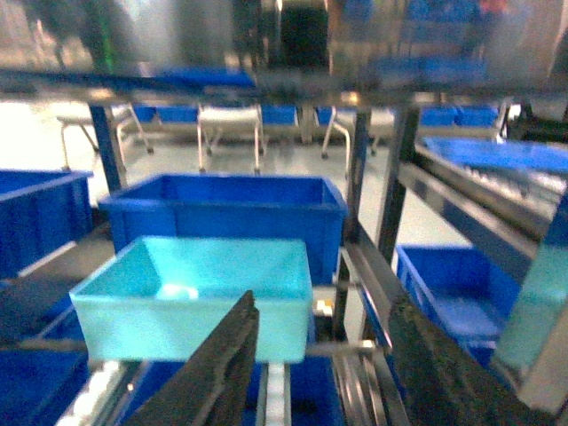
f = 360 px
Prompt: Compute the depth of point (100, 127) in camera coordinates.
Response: Point (100, 127) sits about 34.7in away.

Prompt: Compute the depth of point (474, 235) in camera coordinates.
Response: Point (474, 235) sits about 21.0in away.

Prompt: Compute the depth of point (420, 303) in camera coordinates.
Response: Point (420, 303) sits about 43.3in away.

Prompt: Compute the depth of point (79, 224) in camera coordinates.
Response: Point (79, 224) sits about 37.8in away.

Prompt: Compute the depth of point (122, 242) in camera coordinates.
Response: Point (122, 242) sits about 27.9in away.

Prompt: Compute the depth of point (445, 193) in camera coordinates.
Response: Point (445, 193) sits about 26.0in away.

